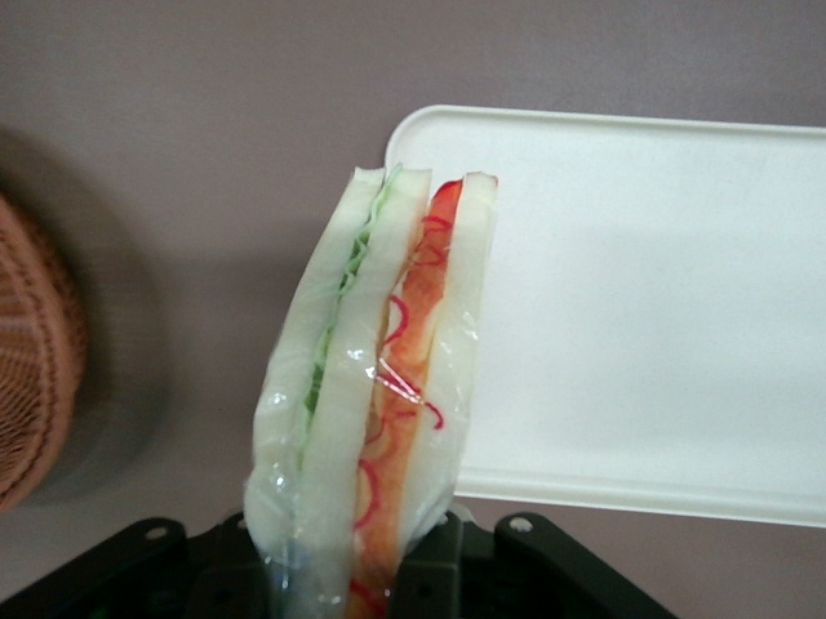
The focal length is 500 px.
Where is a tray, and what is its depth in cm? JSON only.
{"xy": [652, 374], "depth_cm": 34.3}
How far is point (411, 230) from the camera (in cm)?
14.9
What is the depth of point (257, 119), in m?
0.322
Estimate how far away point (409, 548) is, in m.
0.101
